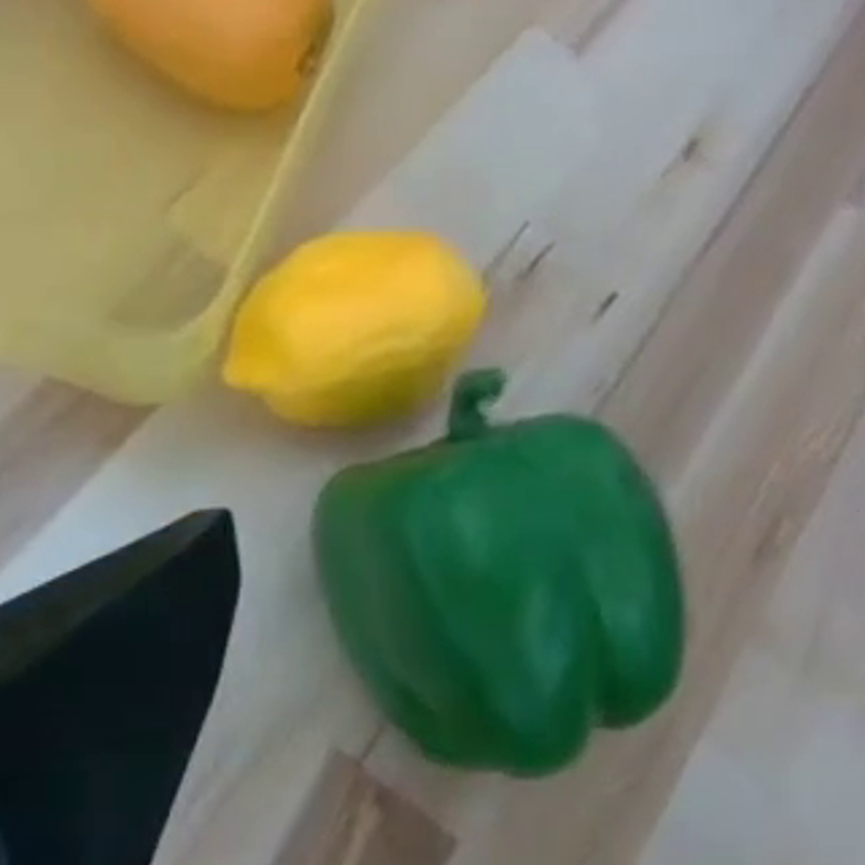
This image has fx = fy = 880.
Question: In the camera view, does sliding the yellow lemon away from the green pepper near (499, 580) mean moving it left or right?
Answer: Left

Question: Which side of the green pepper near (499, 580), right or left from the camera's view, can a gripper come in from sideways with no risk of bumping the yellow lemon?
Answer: Right

